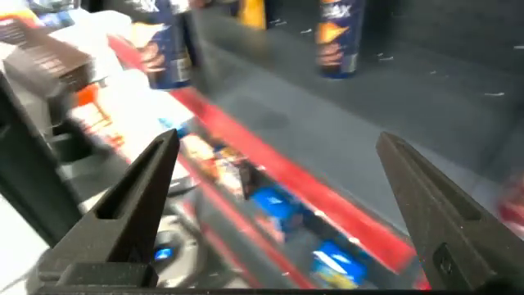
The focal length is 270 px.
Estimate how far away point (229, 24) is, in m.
0.661
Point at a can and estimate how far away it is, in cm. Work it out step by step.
Position in the image: (162, 52)
Opposite edges: (138, 49), (183, 41)
Size in pixels = √((183 - 138)² + (49 - 41)²) = 46 px
Physical size ≈ 6.7 cm
Depth = focal length × physical size / size in pixels = 270 × 6.7 / 46 = 39.3 cm
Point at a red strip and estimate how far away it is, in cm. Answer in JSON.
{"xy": [390, 250], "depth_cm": 30.6}
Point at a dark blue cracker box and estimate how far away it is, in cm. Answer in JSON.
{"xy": [337, 270], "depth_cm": 59.9}
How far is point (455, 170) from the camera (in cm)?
32.7
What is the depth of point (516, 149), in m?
0.330
